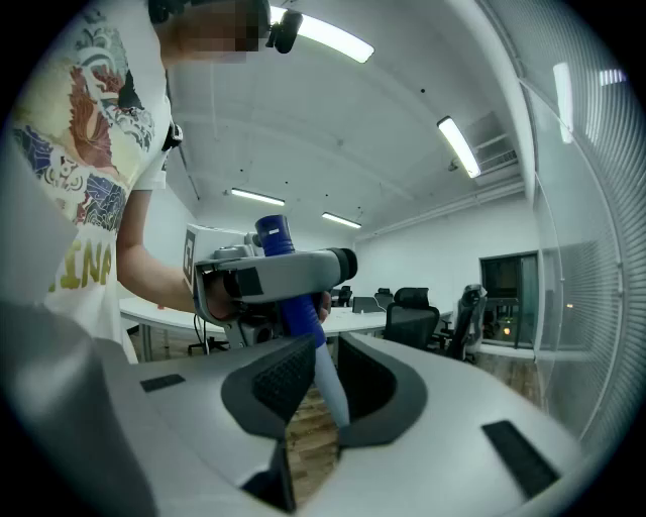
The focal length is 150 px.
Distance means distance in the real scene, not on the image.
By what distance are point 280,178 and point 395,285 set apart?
14.693ft

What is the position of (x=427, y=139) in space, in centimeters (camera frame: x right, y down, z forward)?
(191.2, -221.1, 208.4)

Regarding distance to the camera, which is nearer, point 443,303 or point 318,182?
point 443,303

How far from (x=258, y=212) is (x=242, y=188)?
999 millimetres

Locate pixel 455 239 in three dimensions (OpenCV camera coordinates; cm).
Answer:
(314.2, -44.4, 297.9)

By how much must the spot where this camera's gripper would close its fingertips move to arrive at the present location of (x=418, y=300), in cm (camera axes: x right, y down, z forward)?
(88.7, 34.4, 116.8)

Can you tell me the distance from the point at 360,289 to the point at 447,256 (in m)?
3.186

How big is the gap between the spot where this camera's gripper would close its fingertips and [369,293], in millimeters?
5390

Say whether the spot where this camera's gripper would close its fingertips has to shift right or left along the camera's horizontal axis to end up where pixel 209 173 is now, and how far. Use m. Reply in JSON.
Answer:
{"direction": "left", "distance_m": 3.250}

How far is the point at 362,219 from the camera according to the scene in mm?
5430

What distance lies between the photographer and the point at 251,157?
293.2cm

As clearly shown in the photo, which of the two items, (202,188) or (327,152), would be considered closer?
(327,152)

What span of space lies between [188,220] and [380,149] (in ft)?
18.398

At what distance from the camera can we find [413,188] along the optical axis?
3.456 metres

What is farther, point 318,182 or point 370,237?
point 370,237

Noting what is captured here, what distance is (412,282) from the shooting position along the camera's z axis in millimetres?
3853

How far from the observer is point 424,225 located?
3752 millimetres

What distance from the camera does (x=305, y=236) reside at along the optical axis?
210.92 inches

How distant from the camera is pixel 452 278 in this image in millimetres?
2930

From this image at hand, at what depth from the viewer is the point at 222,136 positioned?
2.305 m

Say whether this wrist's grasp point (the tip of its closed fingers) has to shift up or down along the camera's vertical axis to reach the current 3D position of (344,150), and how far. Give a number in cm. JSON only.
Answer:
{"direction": "up", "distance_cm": 225.2}

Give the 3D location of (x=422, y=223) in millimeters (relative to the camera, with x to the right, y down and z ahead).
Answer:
(2751, -978, 3811)

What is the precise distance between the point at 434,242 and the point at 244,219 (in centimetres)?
578.4

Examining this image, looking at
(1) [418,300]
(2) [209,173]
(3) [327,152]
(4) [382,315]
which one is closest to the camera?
(1) [418,300]

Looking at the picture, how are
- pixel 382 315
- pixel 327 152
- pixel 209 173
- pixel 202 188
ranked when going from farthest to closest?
pixel 202 188, pixel 209 173, pixel 327 152, pixel 382 315

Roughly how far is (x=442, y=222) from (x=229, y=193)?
20.908 ft

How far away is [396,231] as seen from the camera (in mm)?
4579
